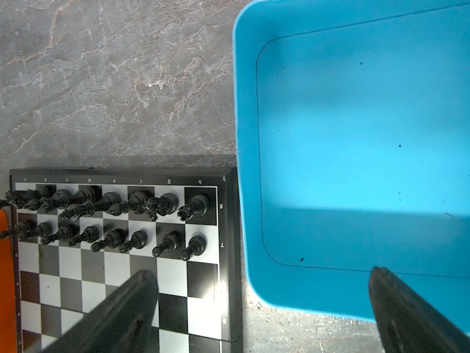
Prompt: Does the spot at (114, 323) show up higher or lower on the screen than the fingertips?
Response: The spot at (114, 323) is lower in the photo.

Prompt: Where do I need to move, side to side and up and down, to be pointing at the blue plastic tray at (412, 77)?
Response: Adjust 4.5 in right and 2.3 in up.

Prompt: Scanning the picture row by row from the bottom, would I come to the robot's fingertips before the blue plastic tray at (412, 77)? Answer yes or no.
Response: Yes.

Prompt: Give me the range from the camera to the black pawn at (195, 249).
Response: I'd say 7.5 in.

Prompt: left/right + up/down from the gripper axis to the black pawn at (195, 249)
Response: It's 2.2 in left and 2.6 in down in the gripper's frame.

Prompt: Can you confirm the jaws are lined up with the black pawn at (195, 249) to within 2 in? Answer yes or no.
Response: No.

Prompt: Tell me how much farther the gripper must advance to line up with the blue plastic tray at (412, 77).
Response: 4.4 in more.

